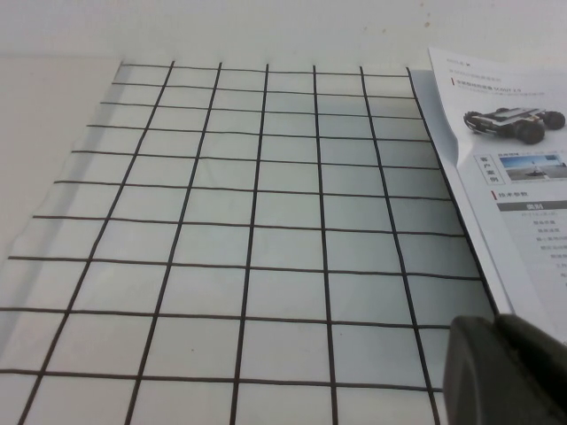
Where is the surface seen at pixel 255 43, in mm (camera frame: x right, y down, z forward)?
(-26, -184, 562)

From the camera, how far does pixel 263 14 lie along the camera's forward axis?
0.541 meters

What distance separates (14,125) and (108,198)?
14.3cm

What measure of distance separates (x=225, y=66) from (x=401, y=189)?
0.843 ft

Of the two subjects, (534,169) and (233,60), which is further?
(233,60)

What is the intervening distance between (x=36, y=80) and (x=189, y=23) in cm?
16.1

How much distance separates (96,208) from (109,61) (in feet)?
0.809

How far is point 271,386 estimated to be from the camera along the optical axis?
280mm

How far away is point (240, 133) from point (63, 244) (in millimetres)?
181

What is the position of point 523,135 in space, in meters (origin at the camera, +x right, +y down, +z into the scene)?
(0.172, -0.060, 0.382)

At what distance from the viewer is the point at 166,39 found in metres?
0.571

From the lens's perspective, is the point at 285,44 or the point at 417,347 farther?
the point at 285,44

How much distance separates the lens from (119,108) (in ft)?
1.620

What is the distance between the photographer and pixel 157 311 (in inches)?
12.41

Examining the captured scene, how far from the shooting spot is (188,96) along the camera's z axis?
0.515 meters

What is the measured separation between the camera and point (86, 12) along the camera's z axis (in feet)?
1.844

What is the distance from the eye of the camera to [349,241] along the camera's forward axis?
14.41 inches

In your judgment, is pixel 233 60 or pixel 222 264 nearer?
pixel 222 264

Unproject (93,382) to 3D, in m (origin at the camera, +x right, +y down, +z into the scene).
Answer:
(-0.097, 0.085, 0.279)

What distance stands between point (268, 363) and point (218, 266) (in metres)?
0.080

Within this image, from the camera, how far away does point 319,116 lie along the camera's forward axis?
19.43 inches
